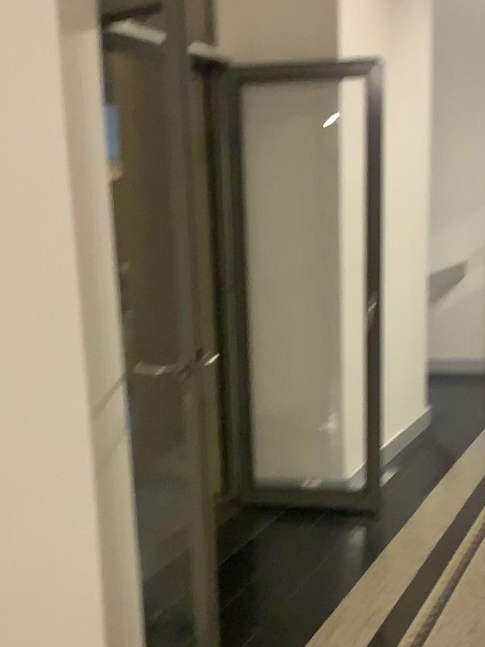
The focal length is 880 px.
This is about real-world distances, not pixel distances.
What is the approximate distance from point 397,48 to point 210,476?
9.25 feet

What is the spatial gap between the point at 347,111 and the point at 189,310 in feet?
5.95

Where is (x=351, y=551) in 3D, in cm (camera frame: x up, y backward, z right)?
(-101, -383, 48)

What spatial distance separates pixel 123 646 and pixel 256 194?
242 cm

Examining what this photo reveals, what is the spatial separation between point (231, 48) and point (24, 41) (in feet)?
8.11

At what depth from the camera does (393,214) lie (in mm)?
4502

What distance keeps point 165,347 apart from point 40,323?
2.33 feet

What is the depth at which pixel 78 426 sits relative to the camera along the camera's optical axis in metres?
2.07

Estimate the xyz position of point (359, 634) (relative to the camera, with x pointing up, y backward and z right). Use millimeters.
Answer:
(-1117, -3087, 423)

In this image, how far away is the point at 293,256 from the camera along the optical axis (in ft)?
14.2

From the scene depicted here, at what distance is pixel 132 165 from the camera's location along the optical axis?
2.92 meters

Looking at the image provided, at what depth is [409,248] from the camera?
15.6 ft

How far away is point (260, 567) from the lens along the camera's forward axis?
145 inches

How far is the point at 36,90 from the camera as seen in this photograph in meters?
1.93

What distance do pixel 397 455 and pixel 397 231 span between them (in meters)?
1.23

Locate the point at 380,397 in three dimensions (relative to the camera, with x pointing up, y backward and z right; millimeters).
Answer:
(-380, -4488, 711)

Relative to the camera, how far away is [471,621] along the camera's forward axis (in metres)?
3.20

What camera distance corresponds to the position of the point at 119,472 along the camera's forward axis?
8.10 feet
